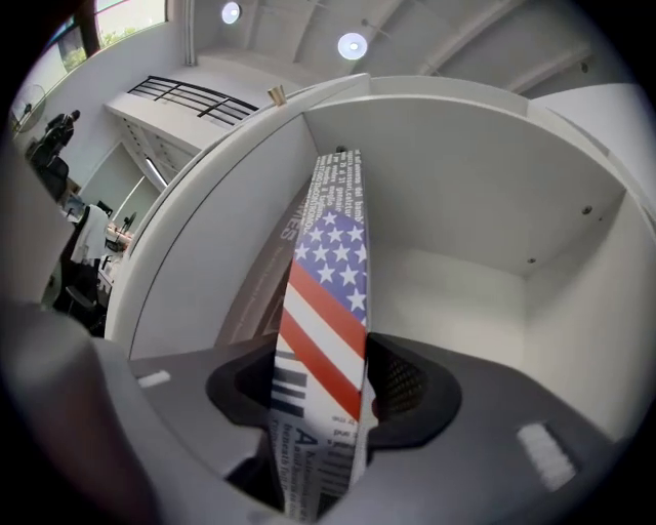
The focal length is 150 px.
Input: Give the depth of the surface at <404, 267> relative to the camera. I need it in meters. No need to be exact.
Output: Its depth is about 0.26 meters.
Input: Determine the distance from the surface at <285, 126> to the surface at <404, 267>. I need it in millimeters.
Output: roughly 268 millimeters
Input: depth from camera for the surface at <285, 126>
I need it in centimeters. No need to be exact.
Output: It's about 12 centimeters away.
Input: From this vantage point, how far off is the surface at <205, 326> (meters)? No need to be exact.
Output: That's 0.10 meters.
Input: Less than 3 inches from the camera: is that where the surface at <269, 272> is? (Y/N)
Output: N
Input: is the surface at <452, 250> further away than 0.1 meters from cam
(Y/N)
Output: Y
